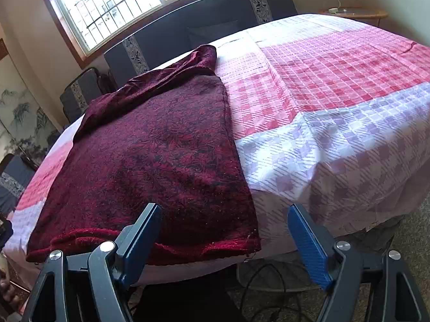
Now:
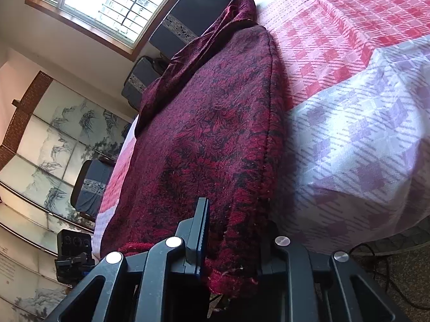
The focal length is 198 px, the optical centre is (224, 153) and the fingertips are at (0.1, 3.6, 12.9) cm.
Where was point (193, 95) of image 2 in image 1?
[146, 117]
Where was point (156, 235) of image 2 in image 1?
[111, 222]
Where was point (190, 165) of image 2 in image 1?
[144, 167]
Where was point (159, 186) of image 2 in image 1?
[113, 182]
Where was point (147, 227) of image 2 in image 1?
[101, 216]
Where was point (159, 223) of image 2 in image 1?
[114, 213]
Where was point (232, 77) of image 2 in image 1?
[188, 110]
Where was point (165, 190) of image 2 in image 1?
[119, 186]
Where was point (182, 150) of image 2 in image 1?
[137, 156]
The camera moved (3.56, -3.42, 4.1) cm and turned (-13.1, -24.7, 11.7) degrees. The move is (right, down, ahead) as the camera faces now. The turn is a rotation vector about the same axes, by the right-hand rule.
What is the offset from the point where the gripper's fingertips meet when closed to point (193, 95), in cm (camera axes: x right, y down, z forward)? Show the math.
Match in image 1: (146, 117)
Lens distortion: too large to triangulate
Depth ~ 27.8 cm
Right of the camera ~ -4.5 cm
Down from the camera ~ -8.4 cm
Offset = (right, down, depth) - fingertips = (-4.5, -8.4, 27.8) - (0.1, 3.6, 12.9) = (-4.6, -12.0, 14.9) cm
Would the fingertips close on that exact spot? no
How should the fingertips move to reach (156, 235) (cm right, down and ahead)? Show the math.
Match in image 1: (111, 222)
Lens distortion: too large to triangulate
Depth ~ 16.3 cm
Right of the camera ~ -6.2 cm
Down from the camera ~ 7.6 cm
Offset = (right, down, depth) - fingertips = (-6.2, 7.6, 16.3) - (0.1, 3.6, 12.9) = (-6.3, 4.0, 3.4) cm
Would the fingertips close on that exact spot? no
